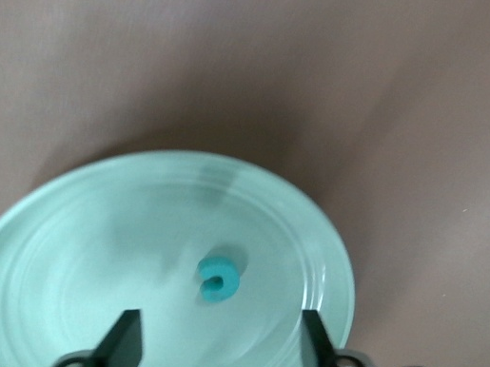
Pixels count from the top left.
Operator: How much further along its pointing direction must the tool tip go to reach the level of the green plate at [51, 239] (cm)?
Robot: 1.2 centimeters
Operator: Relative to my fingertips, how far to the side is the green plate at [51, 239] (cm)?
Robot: 8.1 centimeters left
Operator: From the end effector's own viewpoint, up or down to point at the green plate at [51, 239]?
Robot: up
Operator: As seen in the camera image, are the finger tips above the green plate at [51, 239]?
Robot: no
